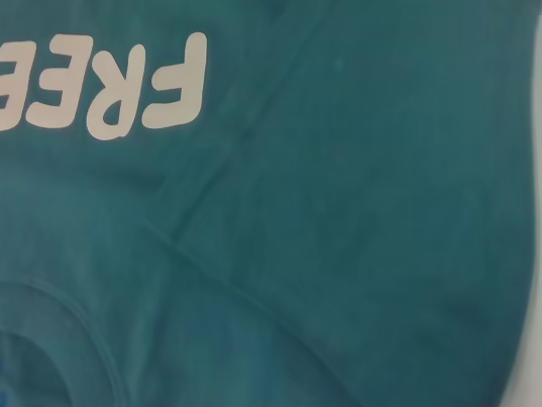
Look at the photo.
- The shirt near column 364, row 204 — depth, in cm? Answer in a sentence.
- Along the camera's viewing axis, the shirt near column 364, row 204 is 24.9 centimeters out.
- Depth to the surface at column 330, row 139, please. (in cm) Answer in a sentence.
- Measured from the camera, the surface at column 330, row 139 is 26.3 centimeters away.
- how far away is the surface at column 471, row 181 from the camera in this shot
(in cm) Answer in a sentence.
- The distance from the camera to the surface at column 471, row 181 is 23.3 centimeters.
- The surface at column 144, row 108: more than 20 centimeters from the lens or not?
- Yes.
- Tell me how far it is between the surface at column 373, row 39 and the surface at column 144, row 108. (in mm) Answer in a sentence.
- The distance of the surface at column 373, row 39 from the surface at column 144, row 108 is about 121 millimeters.
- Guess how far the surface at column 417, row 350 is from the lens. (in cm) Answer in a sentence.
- The surface at column 417, row 350 has a depth from the camera of 22.6 centimeters.
